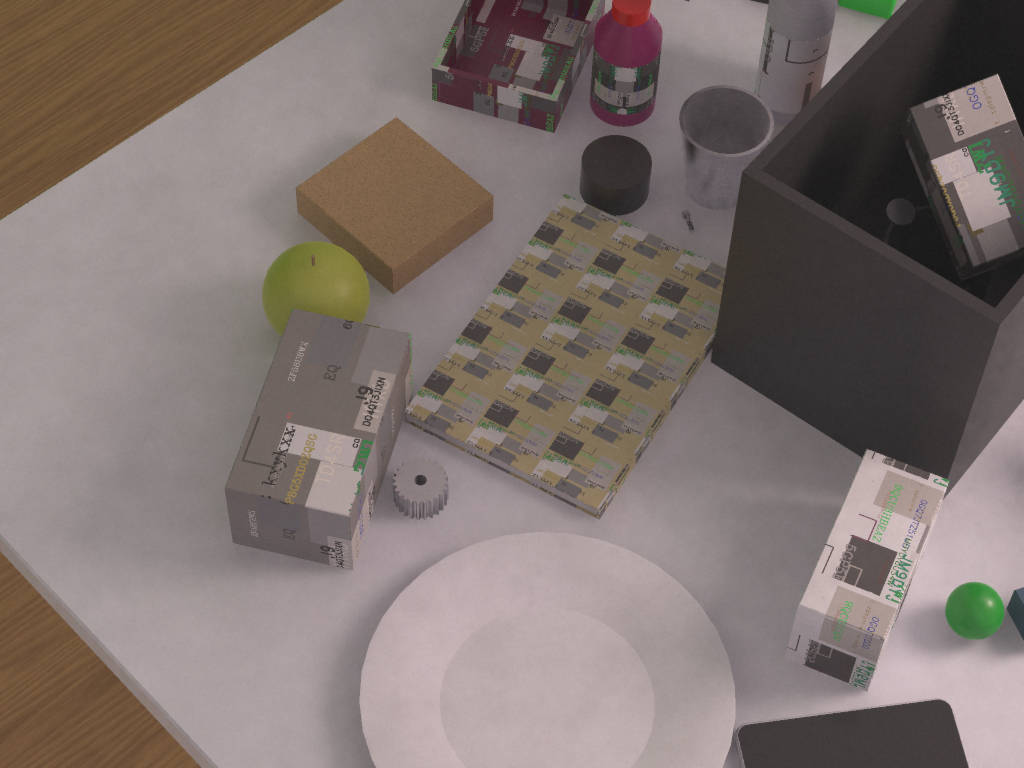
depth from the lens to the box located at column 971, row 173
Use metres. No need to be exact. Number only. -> 1.5
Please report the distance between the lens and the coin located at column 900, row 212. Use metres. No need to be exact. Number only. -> 1.6
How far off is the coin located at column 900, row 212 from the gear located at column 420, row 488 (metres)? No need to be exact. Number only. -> 0.4
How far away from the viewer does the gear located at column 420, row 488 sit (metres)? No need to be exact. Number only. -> 1.6
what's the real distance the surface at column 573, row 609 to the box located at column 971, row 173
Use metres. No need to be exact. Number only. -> 0.4
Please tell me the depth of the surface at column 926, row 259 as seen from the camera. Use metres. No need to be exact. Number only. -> 1.7
